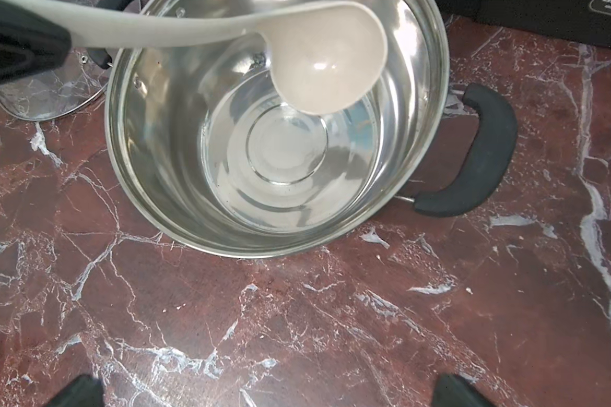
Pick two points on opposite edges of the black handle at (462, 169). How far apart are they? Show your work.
Real size: about 7.8 cm
Edge pixels: (434, 216), (505, 98)
Size in the image = sqrt((505 - 434)^2 + (216 - 98)^2) = 138 px
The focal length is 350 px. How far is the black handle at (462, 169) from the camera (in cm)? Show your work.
Distance from the camera = focal length * real size / size in the image = 350 * 7.8 / 138 = 19.8 cm
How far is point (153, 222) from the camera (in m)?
0.249
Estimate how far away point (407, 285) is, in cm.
30.7
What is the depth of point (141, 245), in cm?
38.0
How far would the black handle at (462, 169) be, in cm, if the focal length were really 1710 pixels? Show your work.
Distance from the camera = focal length * real size / size in the image = 1710 * 7.8 / 138 = 96.7 cm
